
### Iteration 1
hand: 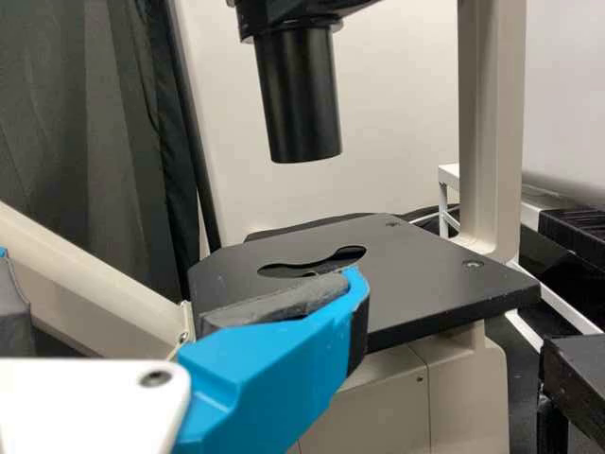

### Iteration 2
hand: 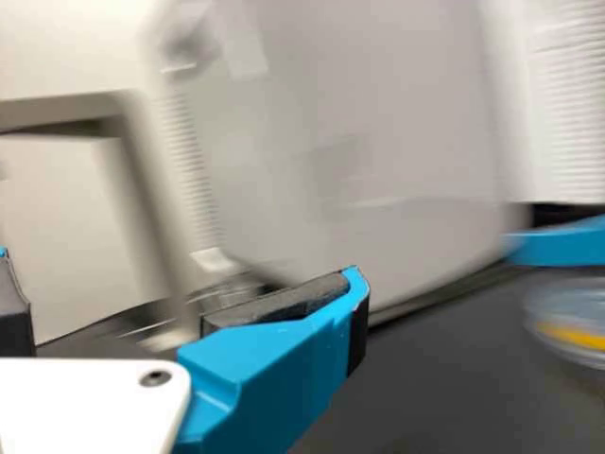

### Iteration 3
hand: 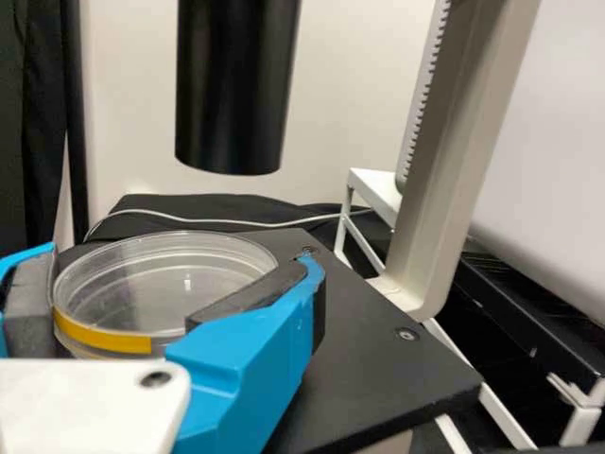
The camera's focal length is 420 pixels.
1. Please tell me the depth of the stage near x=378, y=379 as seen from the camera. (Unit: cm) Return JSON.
{"result_cm": 19}
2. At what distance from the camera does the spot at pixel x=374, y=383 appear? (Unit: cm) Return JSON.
{"result_cm": 19}
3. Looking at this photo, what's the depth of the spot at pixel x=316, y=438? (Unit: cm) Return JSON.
{"result_cm": 16}
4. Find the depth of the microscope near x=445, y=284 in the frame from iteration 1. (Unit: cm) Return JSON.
{"result_cm": 25}
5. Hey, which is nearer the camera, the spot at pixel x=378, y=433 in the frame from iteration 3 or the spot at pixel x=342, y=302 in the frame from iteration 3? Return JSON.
{"result": "spot at pixel x=378, y=433 in the frame from iteration 3"}
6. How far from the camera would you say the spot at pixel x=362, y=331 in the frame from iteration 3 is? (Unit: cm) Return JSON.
{"result_cm": 22}
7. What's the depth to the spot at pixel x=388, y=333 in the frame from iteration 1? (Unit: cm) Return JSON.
{"result_cm": 22}
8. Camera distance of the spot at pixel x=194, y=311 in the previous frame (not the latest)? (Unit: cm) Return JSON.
{"result_cm": 37}
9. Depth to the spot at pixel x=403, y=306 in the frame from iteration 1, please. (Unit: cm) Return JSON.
{"result_cm": 23}
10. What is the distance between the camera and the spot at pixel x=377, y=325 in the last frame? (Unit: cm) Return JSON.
{"result_cm": 22}
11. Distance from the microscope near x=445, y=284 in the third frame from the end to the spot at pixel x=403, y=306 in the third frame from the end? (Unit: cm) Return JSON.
{"result_cm": 3}
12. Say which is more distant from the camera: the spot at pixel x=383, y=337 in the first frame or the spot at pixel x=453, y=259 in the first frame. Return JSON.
{"result": "spot at pixel x=453, y=259 in the first frame"}
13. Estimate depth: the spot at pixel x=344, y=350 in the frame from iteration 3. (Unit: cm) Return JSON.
{"result_cm": 20}
